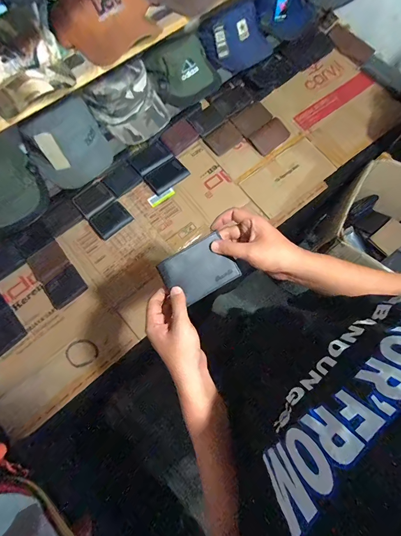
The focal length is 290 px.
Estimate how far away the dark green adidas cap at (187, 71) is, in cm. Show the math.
Endpoints: (163, 41), (198, 102)
Actual span ≈ 18.8 cm
Span in pixels = √((198 - 163)² + (102 - 41)²) = 70 px
Distance from the camera = focal length × actual span / span in pixels = 290 × 18.8 / 70 = 77.9 cm
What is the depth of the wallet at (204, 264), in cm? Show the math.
Endpoints: (167, 288), (223, 255)
Actual span ≈ 10.4 cm
Span in pixels = √((223 - 167)² + (288 - 255)²) = 65 px
Distance from the camera = focal length × actual span / span in pixels = 290 × 10.4 / 65 = 46.4 cm
